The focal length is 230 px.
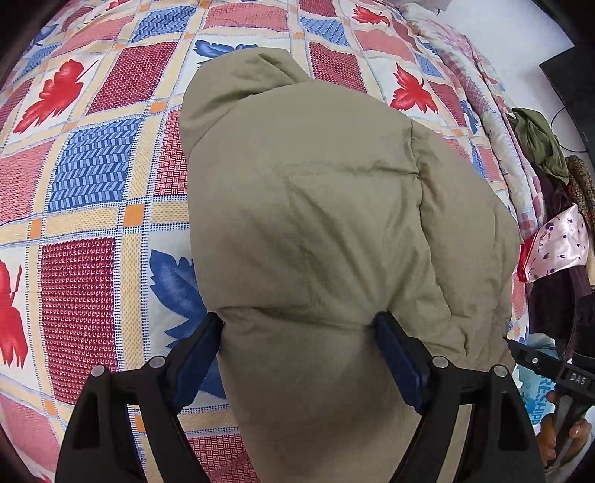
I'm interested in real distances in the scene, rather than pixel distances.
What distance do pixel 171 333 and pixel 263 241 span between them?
0.378ft

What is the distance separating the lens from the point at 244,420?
102 millimetres

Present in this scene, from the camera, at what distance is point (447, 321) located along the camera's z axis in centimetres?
12.3

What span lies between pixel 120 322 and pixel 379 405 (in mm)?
191

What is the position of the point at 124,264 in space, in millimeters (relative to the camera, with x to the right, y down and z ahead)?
(-137, 9, 141)

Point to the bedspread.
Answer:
(93, 167)

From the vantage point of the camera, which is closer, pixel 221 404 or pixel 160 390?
pixel 160 390

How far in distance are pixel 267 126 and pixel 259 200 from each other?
4.8 centimetres

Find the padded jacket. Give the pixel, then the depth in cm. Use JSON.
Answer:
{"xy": [316, 223], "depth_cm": 10.9}

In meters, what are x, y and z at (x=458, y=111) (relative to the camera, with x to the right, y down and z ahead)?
(0.335, -0.301, 0.326)

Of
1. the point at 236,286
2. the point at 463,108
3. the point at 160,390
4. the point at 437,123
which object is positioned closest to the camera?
the point at 160,390

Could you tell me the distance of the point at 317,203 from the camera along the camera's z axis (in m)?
0.108

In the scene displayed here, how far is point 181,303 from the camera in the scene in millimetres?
158

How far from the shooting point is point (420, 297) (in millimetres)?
122

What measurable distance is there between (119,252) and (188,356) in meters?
0.126

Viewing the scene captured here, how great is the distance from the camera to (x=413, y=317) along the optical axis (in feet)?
0.392

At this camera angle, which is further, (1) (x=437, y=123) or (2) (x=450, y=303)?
(1) (x=437, y=123)

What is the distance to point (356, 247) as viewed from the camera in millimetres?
112

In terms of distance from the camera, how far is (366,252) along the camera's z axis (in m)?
0.114
